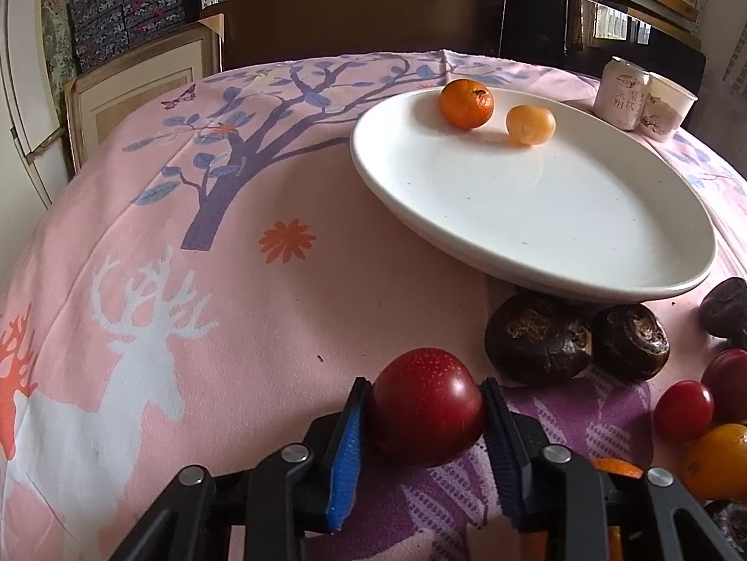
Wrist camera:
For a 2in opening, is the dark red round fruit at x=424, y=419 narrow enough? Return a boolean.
true
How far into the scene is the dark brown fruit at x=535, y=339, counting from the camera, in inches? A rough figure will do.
about 5in
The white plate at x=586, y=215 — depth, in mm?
about 212mm
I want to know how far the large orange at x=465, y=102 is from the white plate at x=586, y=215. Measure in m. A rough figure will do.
about 0.13m
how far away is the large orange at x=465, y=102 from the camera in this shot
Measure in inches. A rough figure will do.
about 10in
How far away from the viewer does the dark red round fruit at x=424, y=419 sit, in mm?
about 95mm
